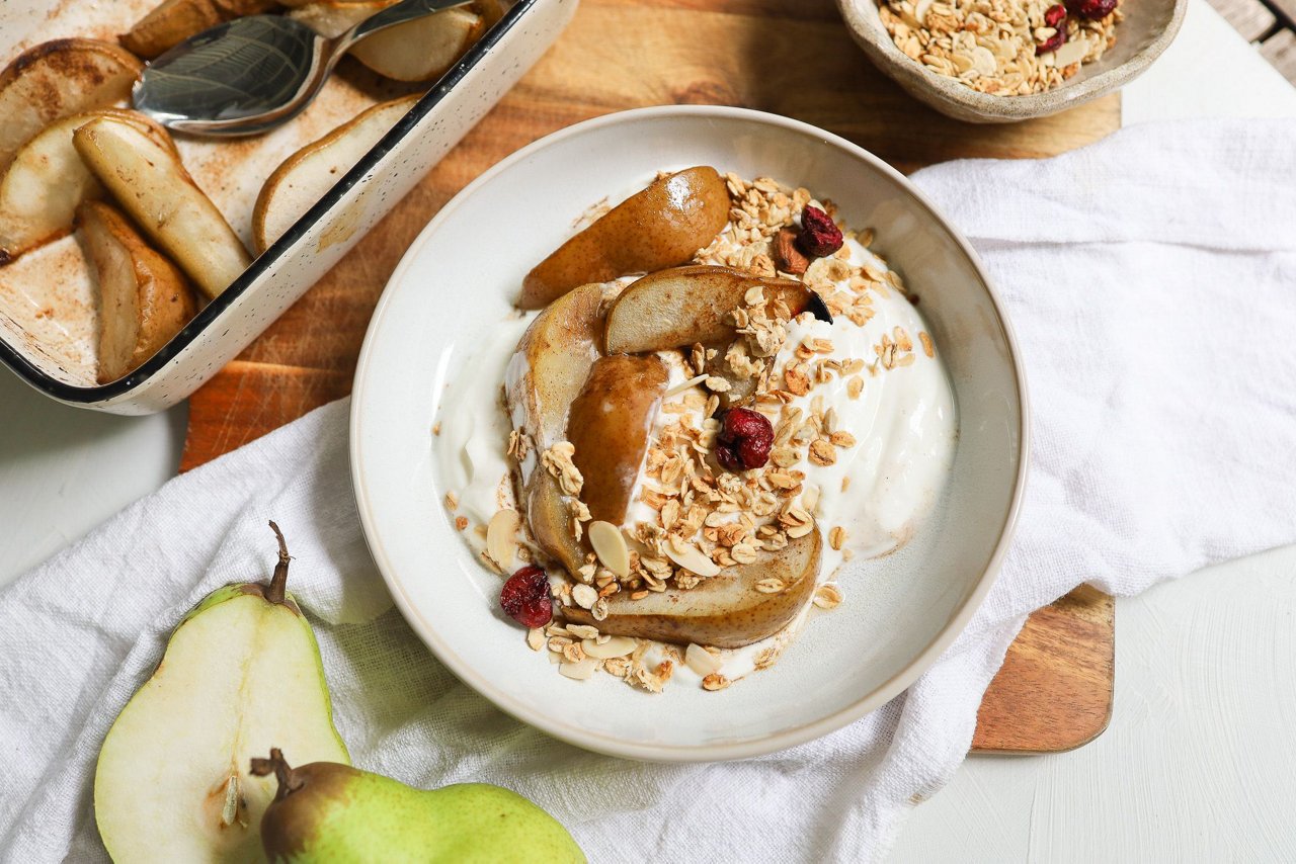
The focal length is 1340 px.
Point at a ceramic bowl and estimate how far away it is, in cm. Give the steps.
Pixel: (481, 298)
Edge pixels: (378, 309), (994, 573)
Size in the image = sqrt((994 - 378)**2 + (573 - 309)**2) = 670 px
Real size ~ 20.9 cm
Depth = focal length * real size / size in the image = 1340 * 20.9 / 670 = 41.8 cm
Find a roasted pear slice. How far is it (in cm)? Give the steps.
Pixel: (550, 407)
Edge pixels: (545, 549), (560, 298)
Size in the image = sqrt((560 - 545)**2 + (549 - 298)**2) = 251 px
Real size ~ 7.5 cm
Depth = focal length * real size / size in the image = 1340 * 7.5 / 251 = 40.0 cm
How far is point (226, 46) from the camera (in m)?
0.465
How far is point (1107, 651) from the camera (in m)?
0.440
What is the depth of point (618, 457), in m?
0.389
